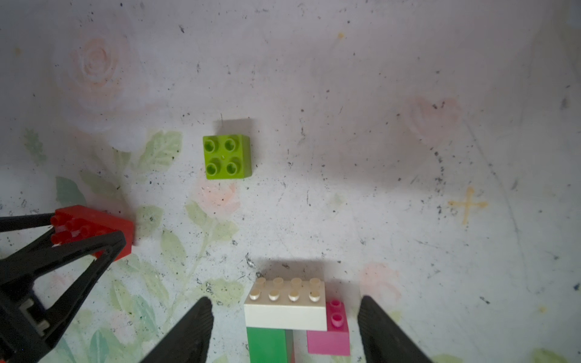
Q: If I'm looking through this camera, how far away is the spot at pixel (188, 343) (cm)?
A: 7
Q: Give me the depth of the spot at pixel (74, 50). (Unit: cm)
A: 18
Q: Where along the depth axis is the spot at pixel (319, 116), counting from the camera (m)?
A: 0.16
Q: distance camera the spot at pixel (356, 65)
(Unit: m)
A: 0.15
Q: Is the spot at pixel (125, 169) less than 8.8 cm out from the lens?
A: No
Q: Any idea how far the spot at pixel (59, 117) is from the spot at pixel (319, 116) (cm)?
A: 25
